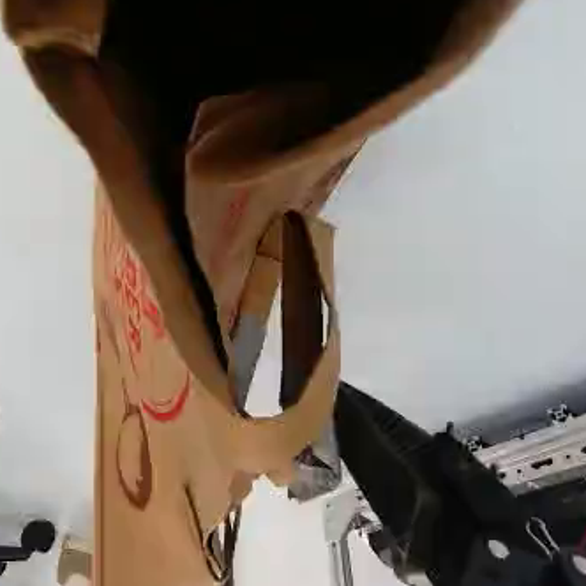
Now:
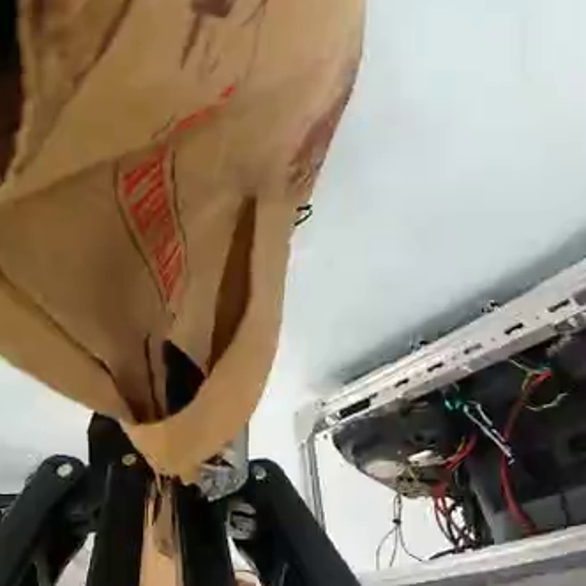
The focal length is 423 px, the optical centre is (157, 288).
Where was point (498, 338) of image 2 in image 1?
[574, 455]
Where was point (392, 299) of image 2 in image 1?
[447, 393]
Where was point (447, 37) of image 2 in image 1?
[552, 128]
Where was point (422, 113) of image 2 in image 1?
[510, 208]
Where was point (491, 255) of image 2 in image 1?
[568, 357]
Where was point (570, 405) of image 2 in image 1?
out of view
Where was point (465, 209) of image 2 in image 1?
[545, 310]
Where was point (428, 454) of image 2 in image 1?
hidden
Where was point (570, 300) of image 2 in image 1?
out of view
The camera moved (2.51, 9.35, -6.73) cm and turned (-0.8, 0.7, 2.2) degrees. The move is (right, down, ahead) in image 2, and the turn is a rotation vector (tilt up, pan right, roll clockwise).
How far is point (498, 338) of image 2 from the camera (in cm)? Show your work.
Same point in image 1: (574, 455)
Lens distortion: too large to triangulate
Estimated depth ≈ 50.8 cm
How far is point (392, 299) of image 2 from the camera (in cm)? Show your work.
Same point in image 1: (447, 393)
Lens distortion: small
Without the rotation = (447, 393) rotated by (0.8, -0.7, -2.2) degrees = (442, 375)
Parallax in y = 375 - 299 = 76 px
Pixels from centre = 375 - 288 = 87 px
Depth = (focal length * move down - pixels from centre * move ahead) / parallax = (423 * 9.35 - 87 * (-6.73)) / 76 = (3955.05 - (-585.51)) / 76 = 4540.56 / 76 = 59.7 cm
